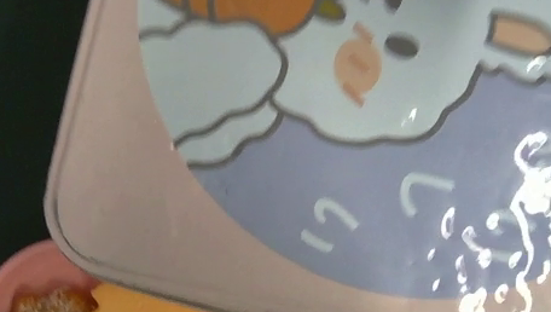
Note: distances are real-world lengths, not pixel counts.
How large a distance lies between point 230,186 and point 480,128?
2.80 inches

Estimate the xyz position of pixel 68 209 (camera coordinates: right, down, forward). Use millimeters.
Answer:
(-54, 14, 134)

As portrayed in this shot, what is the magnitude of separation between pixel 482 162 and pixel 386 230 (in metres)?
0.03

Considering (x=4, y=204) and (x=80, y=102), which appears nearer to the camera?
(x=80, y=102)

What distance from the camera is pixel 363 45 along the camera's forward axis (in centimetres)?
14.8

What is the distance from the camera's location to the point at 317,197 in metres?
0.14

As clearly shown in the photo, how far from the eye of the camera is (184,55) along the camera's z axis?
141mm

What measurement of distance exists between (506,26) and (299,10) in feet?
0.20

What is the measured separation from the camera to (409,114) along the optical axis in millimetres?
148

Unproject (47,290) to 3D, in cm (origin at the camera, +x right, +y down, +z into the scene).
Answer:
(-8.3, 4.9, 18.8)

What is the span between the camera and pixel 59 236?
134 mm

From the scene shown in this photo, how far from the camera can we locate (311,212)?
14.1 cm

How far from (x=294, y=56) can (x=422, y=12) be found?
0.04m

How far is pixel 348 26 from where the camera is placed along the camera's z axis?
0.15 meters

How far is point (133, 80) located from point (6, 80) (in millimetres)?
83

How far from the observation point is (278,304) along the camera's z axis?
137mm

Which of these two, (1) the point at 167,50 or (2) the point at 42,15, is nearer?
(1) the point at 167,50

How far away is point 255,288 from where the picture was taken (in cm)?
13.6

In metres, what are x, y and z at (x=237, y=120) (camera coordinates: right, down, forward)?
(-0.010, -0.010, 0.142)

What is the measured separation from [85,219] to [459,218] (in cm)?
10.0

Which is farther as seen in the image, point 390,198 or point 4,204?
point 4,204
